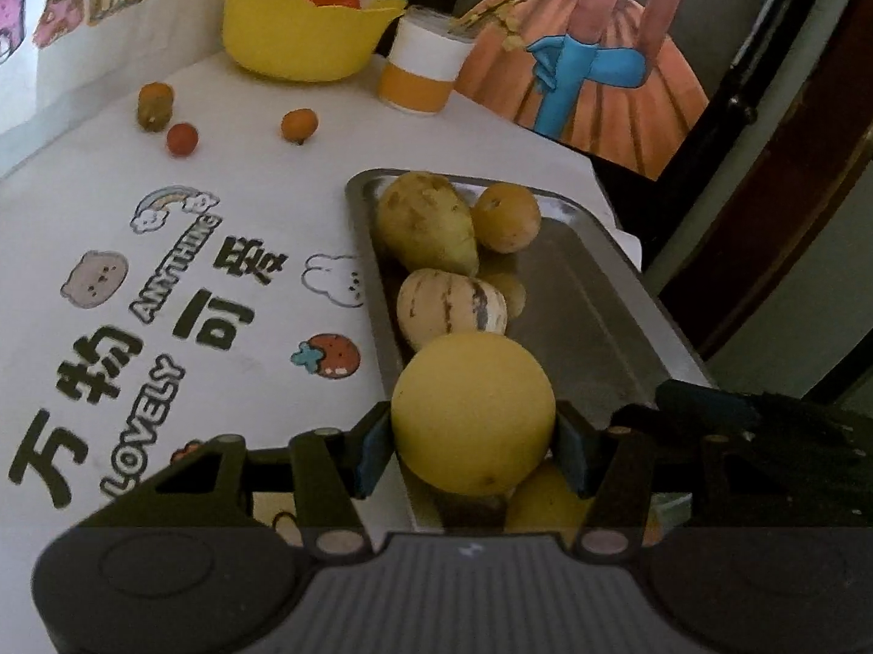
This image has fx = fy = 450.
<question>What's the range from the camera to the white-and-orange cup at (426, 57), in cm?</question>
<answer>approximately 39.8 cm</answer>
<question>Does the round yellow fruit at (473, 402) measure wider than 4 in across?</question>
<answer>no</answer>
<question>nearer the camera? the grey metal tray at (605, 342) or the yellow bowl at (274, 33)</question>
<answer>the grey metal tray</answer>
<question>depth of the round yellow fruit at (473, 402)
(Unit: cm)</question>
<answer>approximately 12.4 cm</answer>
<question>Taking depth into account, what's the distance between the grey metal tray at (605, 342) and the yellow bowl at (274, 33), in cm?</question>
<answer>approximately 37.8 cm</answer>
